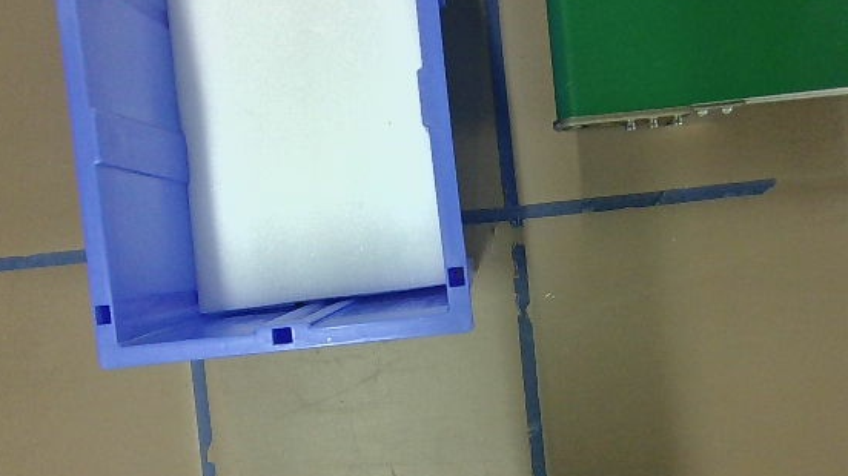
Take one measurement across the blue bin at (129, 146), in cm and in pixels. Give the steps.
Physical size ≈ 20.3 cm
Edge pixels: (73, 135), (446, 97)
Size in pixels = √((446 - 73)² + (135 - 97)²) = 375 px
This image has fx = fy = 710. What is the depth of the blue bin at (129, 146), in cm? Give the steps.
Distance from the camera = focal length × physical size / size in pixels = 710 × 20.3 / 375 = 38.4 cm
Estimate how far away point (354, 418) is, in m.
0.521
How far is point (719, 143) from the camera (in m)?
0.498
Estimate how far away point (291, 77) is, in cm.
48.3
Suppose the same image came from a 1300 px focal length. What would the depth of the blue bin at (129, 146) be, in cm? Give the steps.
Distance from the camera = focal length × physical size / size in pixels = 1300 × 20.3 / 375 = 70.4 cm
